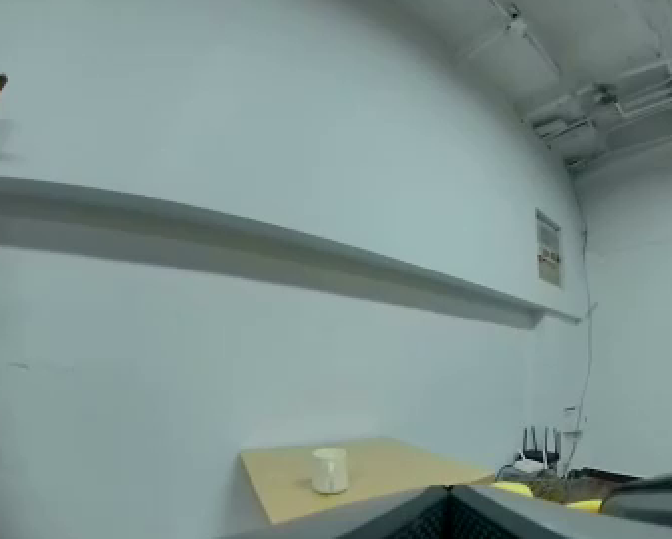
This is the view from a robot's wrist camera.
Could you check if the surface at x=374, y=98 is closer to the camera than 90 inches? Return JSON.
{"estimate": true}

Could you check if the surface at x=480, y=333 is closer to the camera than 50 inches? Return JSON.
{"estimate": false}

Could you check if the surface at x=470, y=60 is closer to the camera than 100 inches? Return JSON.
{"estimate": true}

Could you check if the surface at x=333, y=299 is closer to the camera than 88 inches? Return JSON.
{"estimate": true}

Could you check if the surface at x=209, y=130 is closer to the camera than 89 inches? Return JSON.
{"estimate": true}

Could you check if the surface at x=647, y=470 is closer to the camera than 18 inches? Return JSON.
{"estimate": false}

